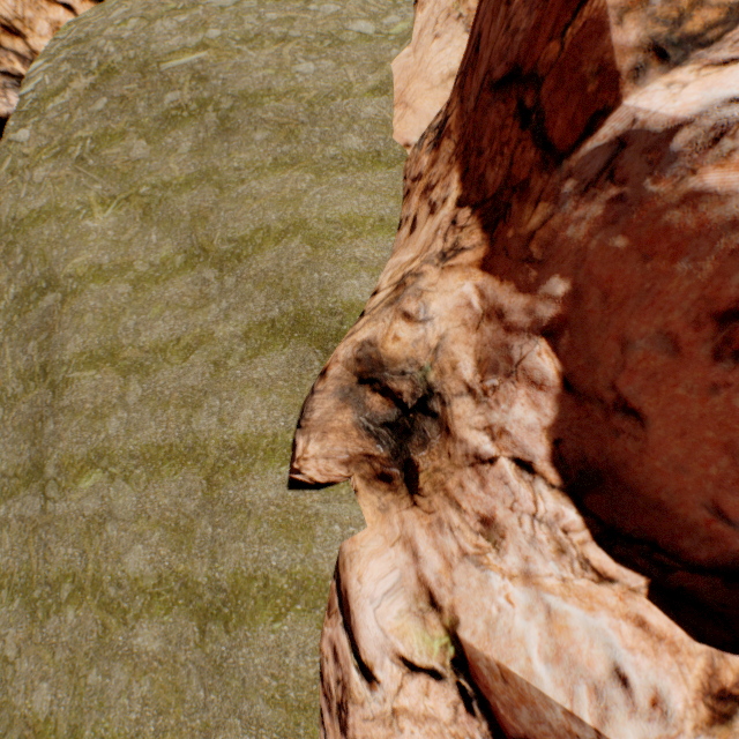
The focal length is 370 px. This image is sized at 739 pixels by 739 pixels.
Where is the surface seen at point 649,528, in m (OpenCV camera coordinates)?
(3.05, 1.73, 4.03)

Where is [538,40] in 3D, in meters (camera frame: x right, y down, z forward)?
(2.35, -4.56, 5.13)

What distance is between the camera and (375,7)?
1467 centimetres

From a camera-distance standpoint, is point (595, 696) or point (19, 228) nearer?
point (595, 696)

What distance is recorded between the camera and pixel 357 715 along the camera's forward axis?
5895mm

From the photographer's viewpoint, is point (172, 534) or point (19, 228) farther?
point (19, 228)

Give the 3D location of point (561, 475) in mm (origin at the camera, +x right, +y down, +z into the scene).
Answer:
(2573, 1414, 4945)

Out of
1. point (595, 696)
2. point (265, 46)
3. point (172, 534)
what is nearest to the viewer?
point (595, 696)

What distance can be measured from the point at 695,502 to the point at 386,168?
11.5 meters

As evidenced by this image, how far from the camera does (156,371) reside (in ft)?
35.2

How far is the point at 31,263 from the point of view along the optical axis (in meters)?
13.6

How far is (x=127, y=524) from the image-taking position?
31.2 ft

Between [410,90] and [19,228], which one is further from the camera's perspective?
[19,228]

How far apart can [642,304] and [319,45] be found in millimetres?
15863

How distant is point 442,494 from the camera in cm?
645

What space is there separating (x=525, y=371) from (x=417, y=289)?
2.99 metres

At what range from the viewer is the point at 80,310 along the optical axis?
12188 mm

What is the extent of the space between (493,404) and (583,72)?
4425mm

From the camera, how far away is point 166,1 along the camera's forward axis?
16375 mm

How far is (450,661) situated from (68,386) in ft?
42.0

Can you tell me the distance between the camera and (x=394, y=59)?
526 inches

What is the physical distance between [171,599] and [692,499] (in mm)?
9955

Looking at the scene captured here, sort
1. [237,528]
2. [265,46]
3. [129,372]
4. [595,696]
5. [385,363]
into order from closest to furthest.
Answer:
[595,696]
[385,363]
[237,528]
[129,372]
[265,46]
